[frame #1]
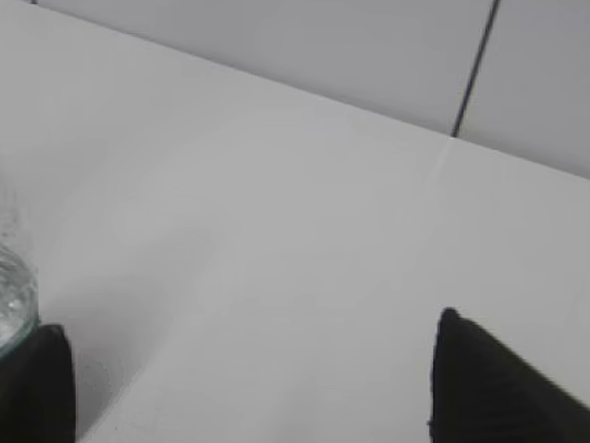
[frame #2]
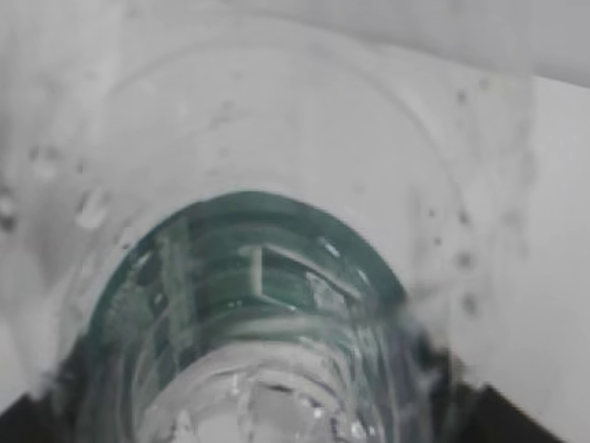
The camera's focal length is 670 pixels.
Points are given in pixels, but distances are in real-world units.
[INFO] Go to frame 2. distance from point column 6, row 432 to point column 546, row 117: 14 inches
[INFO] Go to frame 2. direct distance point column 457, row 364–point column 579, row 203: 4 inches
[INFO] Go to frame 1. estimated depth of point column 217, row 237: 16 inches
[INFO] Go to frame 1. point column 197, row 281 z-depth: 14 inches
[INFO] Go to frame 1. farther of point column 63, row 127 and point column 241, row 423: point column 63, row 127
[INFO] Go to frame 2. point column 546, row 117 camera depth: 15 inches
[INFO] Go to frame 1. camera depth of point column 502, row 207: 19 inches
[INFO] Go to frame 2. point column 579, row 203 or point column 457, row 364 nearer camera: point column 457, row 364
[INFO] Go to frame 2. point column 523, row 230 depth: 13 inches
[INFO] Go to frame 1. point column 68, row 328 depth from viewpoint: 13 inches
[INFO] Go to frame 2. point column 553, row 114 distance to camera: 15 inches
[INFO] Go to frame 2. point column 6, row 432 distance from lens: 3 inches
